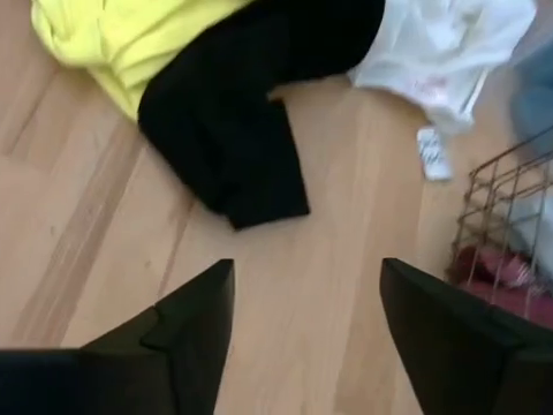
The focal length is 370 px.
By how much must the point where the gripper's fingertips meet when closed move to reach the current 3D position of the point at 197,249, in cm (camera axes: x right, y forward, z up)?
(-6.3, 15.0, -1.0)

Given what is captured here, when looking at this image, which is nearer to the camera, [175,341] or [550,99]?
[175,341]

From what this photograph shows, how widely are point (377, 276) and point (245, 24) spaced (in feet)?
0.691

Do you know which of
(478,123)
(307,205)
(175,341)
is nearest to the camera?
(175,341)

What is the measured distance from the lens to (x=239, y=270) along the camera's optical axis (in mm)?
266

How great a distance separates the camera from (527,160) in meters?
0.397

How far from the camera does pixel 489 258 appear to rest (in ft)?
0.989

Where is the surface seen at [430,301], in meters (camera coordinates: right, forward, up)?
(0.032, 0.078, -0.020)

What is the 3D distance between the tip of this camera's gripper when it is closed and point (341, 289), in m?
0.191

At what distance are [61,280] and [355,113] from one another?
26.4 centimetres

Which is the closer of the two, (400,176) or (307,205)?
(307,205)

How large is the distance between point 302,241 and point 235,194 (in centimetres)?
7.4

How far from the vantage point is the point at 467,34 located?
1.134 ft

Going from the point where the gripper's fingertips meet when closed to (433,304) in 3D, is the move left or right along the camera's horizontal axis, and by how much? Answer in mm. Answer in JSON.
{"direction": "right", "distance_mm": 24}

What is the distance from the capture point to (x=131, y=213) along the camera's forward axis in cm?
25.0

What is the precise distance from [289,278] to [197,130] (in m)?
0.125

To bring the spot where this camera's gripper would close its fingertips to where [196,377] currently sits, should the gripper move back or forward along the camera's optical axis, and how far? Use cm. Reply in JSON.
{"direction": "back", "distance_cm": 3.9}

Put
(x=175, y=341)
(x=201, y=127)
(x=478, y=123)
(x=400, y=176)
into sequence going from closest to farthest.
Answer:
1. (x=175, y=341)
2. (x=201, y=127)
3. (x=400, y=176)
4. (x=478, y=123)

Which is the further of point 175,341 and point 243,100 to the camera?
point 243,100

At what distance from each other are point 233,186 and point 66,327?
133mm

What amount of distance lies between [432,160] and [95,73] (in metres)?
0.290

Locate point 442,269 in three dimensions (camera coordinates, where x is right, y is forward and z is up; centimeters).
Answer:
(14.5, 32.7, -5.4)

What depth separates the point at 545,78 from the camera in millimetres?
388

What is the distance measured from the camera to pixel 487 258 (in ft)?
0.991

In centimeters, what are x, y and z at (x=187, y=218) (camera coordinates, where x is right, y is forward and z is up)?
(-6.3, 26.2, -0.8)

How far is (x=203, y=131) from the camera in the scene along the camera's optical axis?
23.2cm

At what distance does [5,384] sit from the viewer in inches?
1.37
